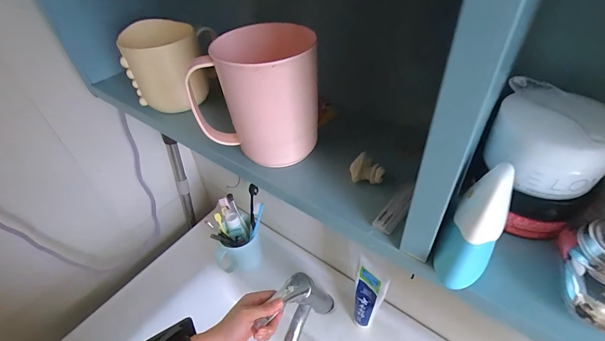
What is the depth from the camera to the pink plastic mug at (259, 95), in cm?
25.7
